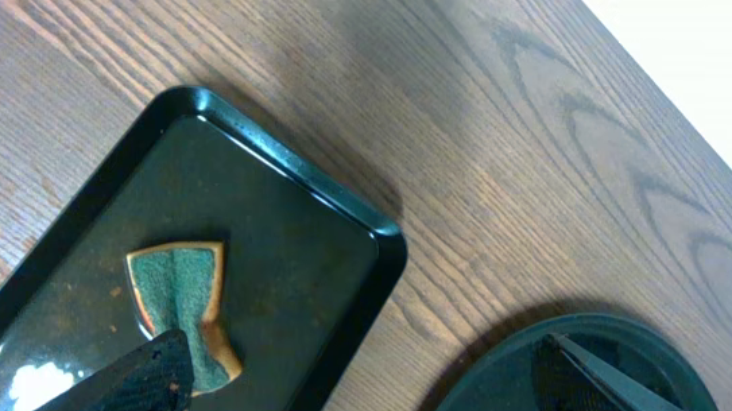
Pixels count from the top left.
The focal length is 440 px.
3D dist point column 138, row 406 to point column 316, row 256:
23.7 centimeters
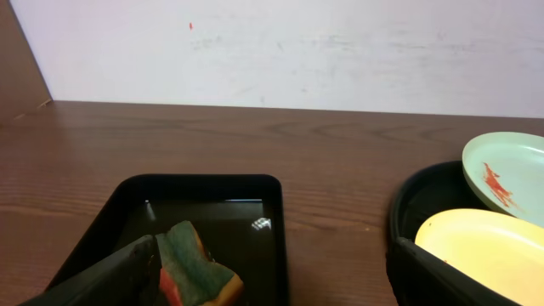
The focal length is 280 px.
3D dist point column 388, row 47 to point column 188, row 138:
41.7 centimeters
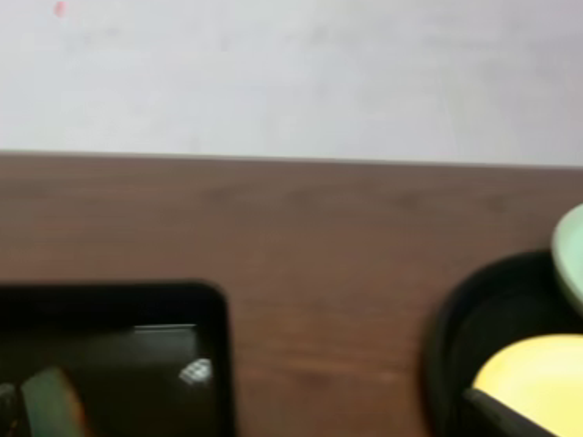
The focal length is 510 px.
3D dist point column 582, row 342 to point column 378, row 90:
34.3 centimeters
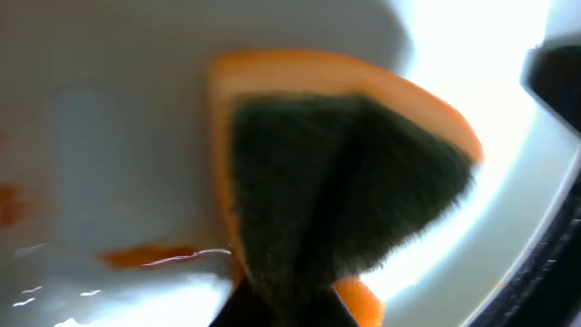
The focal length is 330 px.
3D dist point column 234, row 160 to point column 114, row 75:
3.6 centimeters
